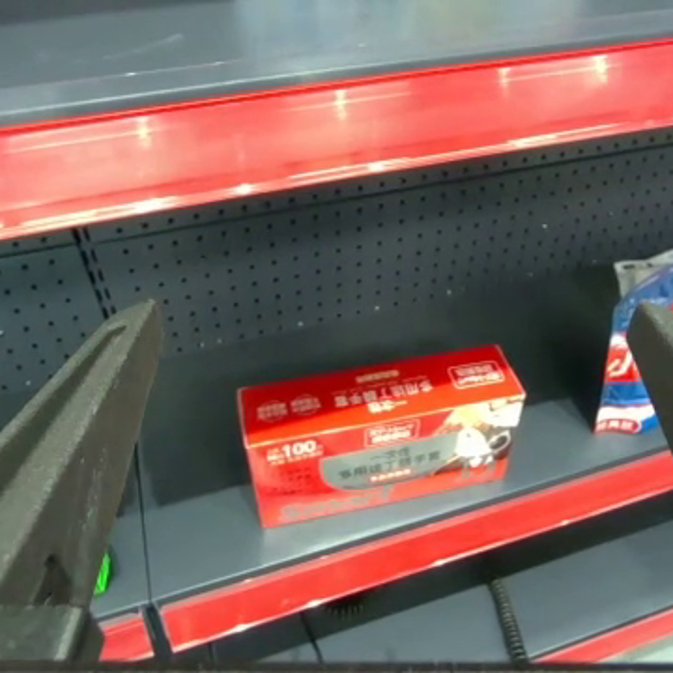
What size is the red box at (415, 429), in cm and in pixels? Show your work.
Real span ≈ 23.6 cm
Opposite edges: (249, 458), (519, 412)
Span in pixels = √((519 − 249)² + (458 − 412)²) = 274 px
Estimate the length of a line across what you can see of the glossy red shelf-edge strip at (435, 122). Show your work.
Real span ≈ 3.9 cm
Opposite edges: (429, 70), (441, 161)
Span in pixels = √((441 − 429)² + (161 − 70)²) = 92 px
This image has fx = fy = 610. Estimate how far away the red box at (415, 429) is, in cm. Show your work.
Distance from the camera = focal length × real span / span in pixels = 610 × 23.6 / 274 = 52.5 cm
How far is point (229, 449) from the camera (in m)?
0.643
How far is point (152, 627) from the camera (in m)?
0.529
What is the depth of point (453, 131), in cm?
27.5
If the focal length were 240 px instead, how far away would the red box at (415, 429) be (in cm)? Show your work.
Distance from the camera = focal length × real span / span in pixels = 240 × 23.6 / 274 = 20.7 cm
